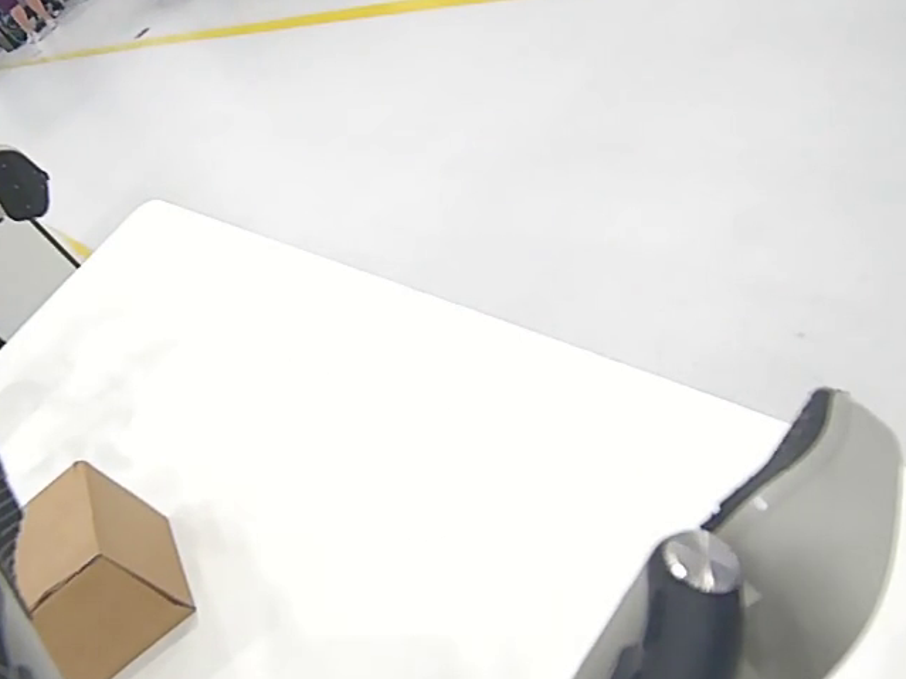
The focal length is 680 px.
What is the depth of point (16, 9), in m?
4.752
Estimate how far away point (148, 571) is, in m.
0.371
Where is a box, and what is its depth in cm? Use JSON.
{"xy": [102, 586], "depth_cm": 35.2}
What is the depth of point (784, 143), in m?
1.218
